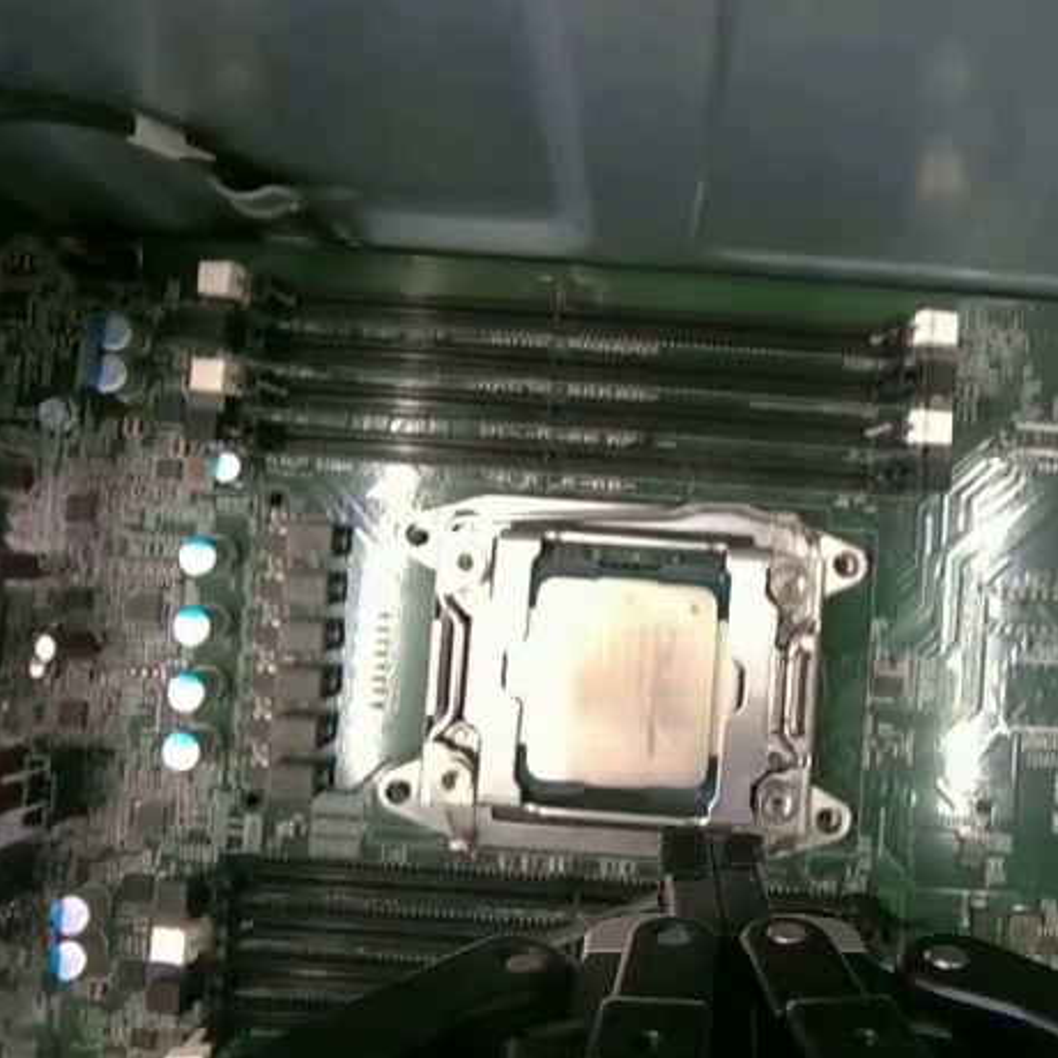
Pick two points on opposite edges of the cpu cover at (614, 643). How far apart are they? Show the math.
Physical size ≈ 7.5 cm
Edges: (606, 851), (621, 504)
Size in pixels = √((621 - 606)² + (851 - 504)²) = 347 px
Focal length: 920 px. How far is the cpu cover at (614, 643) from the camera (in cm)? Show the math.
Depth = focal length · physical size / size in pixels = 920 · 7.5 / 347 = 19.9 cm
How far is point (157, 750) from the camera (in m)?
0.198
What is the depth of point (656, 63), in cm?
12.4
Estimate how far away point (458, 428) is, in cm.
20.0
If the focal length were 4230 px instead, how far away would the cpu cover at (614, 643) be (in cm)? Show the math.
Depth = focal length · physical size / size in pixels = 4230 · 7.5 / 347 = 91.4 cm
